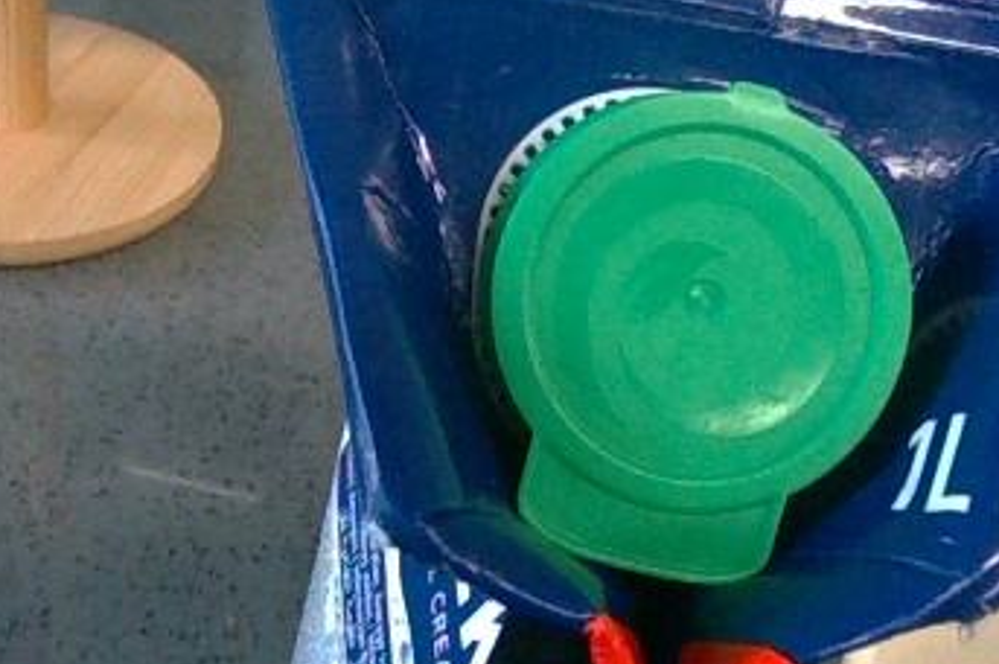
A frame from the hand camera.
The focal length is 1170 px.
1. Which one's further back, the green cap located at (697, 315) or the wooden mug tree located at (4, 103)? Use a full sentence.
Seen from the camera, of the green cap located at (697, 315) and the wooden mug tree located at (4, 103) the further one is the wooden mug tree.
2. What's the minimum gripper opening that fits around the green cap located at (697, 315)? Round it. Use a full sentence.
The green cap located at (697, 315) measures 3 centimetres across.
